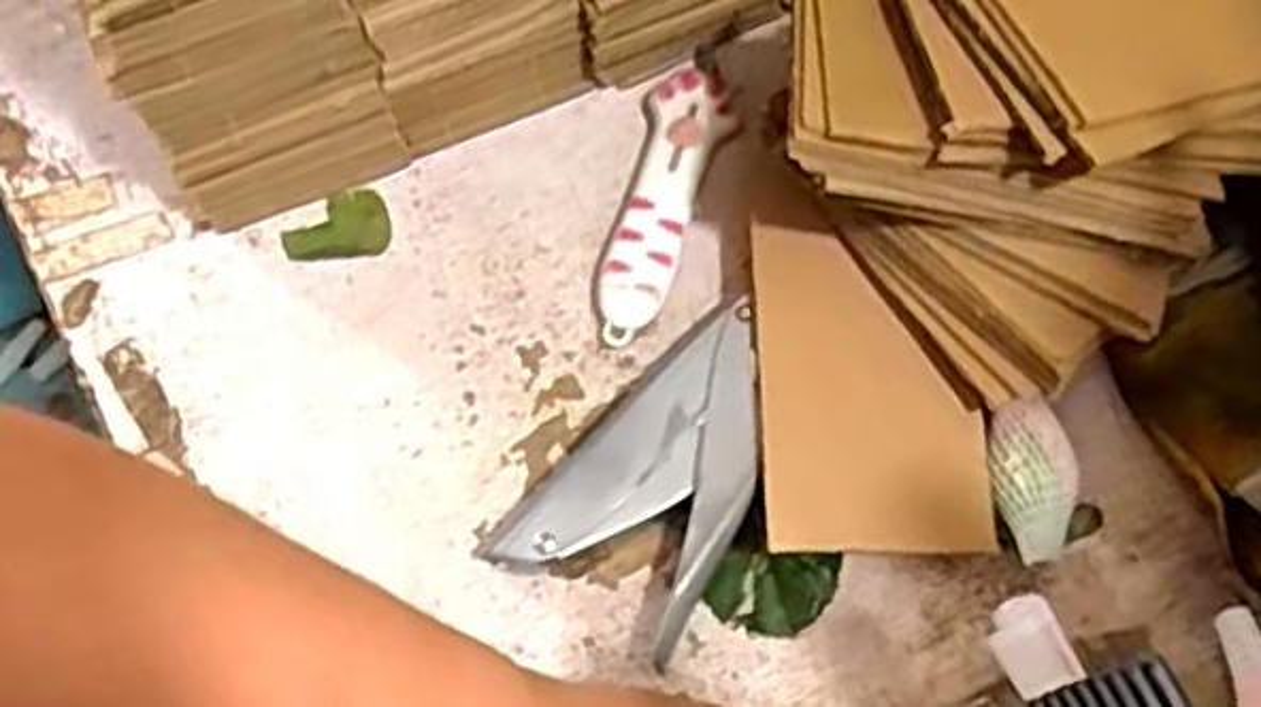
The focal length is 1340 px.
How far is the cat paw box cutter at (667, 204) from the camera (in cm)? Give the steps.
Opposite edges: (712, 70), (601, 341)
Actual span across the view ≈ 11.5 cm
Apparent span = √((712 - 601)² + (341 - 70)²) = 293 px
Distance = focal length · actual span / apparent span = 1340 · 11.5 / 293 = 52.6 cm
